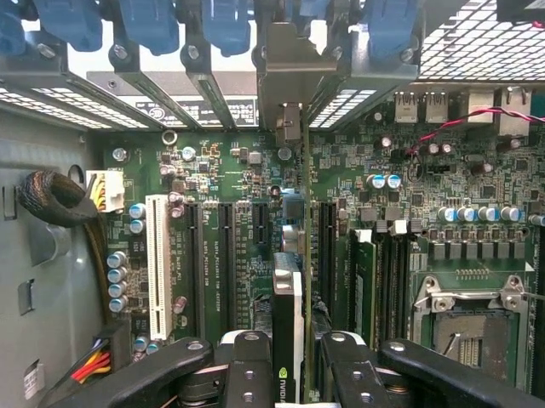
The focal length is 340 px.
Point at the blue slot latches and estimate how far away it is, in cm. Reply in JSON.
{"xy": [226, 20], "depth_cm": 8.3}
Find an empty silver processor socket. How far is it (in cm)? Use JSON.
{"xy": [463, 320], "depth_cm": 21.4}
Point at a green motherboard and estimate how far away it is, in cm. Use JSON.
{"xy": [230, 170], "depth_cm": 20.5}
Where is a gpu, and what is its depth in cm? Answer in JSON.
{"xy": [289, 323], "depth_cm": 12.6}
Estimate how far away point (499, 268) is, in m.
0.214
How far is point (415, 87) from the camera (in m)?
0.178
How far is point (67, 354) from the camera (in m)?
0.177
